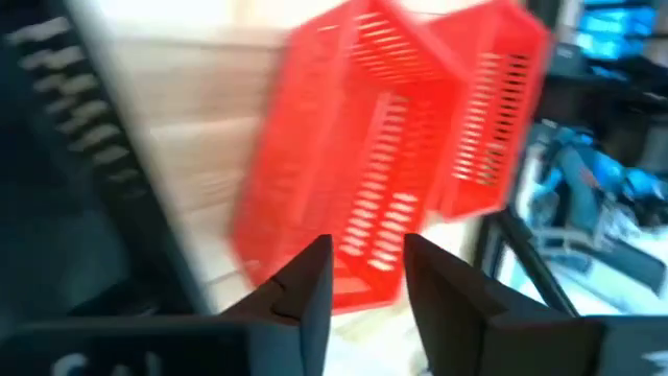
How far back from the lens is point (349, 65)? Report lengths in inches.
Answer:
8.2in.
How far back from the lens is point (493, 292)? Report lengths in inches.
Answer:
2.6in.
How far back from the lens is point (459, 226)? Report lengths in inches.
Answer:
15.5in.
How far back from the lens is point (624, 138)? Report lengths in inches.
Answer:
12.7in.
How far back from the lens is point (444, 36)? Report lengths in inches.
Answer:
9.3in.
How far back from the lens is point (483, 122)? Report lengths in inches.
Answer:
11.6in.
